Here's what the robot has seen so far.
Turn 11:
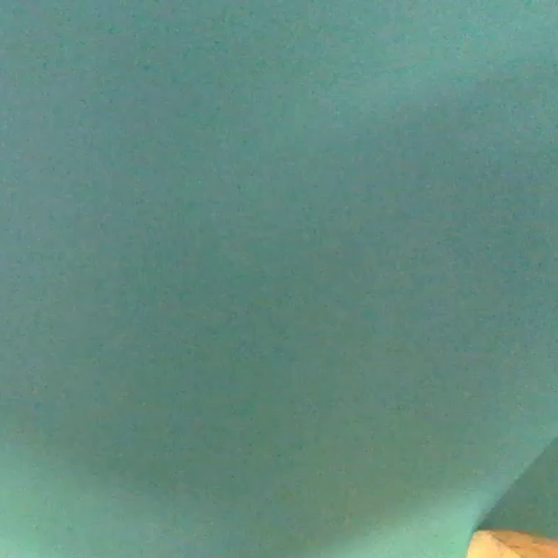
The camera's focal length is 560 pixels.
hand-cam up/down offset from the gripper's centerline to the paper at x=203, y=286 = 4.3 centimeters up
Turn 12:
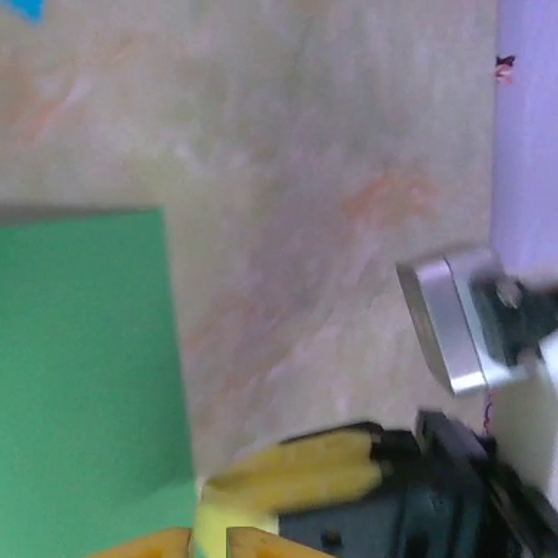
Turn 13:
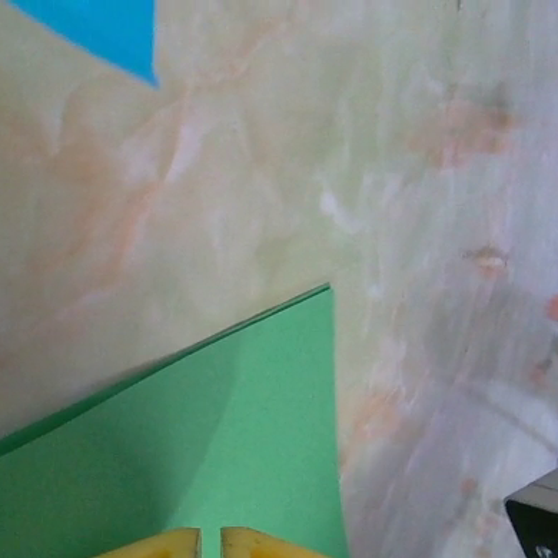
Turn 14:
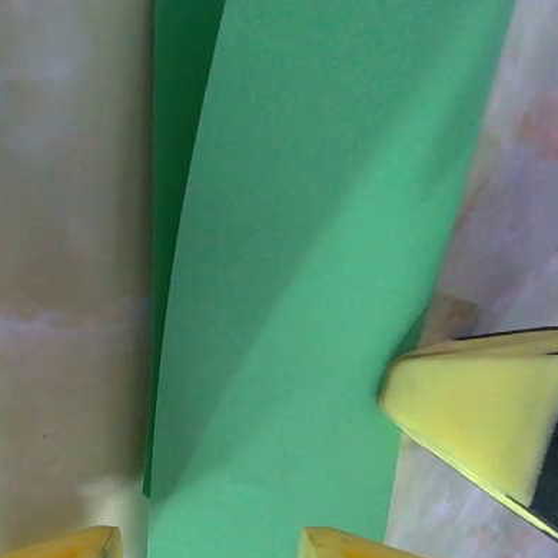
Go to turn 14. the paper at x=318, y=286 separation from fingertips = 5.5 centimeters
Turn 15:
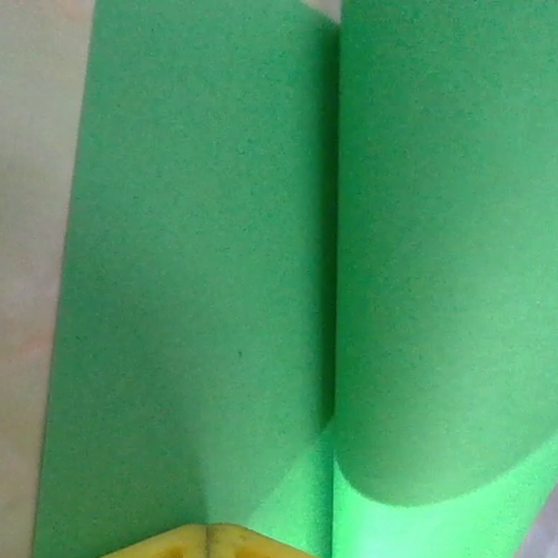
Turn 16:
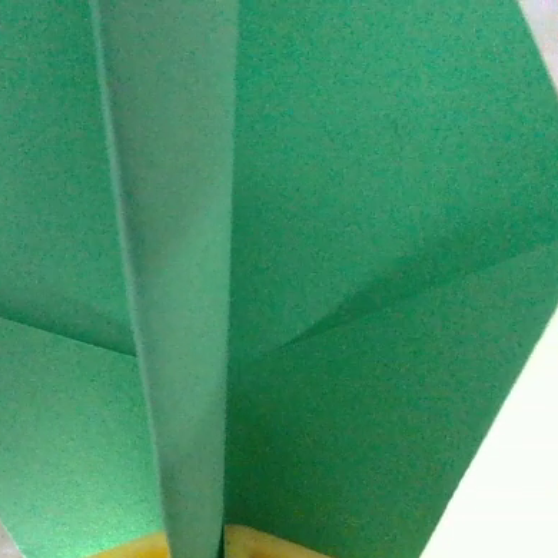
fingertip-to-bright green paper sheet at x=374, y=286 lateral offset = 2.2 centimeters right
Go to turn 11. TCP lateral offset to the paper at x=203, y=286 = 0.1 centimeters left
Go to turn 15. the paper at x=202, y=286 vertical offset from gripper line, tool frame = 4.0 centimeters up
